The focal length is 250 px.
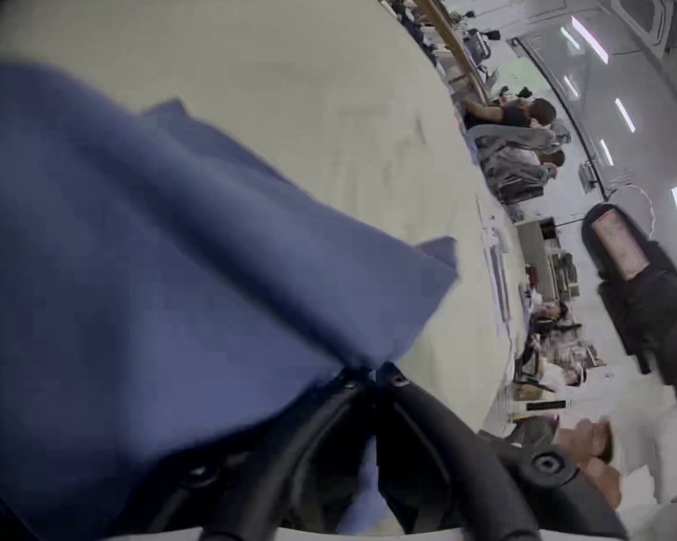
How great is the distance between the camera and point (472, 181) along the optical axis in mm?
470

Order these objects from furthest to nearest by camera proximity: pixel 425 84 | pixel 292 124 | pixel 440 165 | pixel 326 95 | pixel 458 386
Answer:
1. pixel 425 84
2. pixel 440 165
3. pixel 458 386
4. pixel 326 95
5. pixel 292 124

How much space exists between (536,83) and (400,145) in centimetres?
533.3

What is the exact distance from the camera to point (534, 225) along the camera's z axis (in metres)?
2.564

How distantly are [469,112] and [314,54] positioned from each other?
146.9 cm

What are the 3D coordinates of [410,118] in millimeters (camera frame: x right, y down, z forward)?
(89, -195, 266)

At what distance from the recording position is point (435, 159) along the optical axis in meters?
0.294

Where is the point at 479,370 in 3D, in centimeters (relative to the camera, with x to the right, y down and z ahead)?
(18.1, 13.5, 27.2)

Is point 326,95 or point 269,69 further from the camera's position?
point 326,95

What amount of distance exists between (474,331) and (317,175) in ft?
0.876

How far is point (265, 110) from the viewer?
109 millimetres

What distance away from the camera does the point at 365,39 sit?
9.73 inches

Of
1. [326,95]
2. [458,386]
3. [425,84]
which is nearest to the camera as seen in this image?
[326,95]

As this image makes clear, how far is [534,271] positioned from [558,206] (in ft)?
18.498

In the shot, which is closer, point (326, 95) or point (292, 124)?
point (292, 124)

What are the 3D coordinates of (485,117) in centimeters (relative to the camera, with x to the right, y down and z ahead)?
(84.8, -89.9, 108.1)

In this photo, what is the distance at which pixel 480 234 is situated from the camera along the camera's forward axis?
15.45 inches

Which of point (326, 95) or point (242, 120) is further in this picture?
point (326, 95)

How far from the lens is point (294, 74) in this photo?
13.0cm

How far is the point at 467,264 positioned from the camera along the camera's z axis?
0.974ft

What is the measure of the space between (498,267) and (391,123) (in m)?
0.395

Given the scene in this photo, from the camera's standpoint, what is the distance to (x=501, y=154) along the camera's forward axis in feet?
4.742
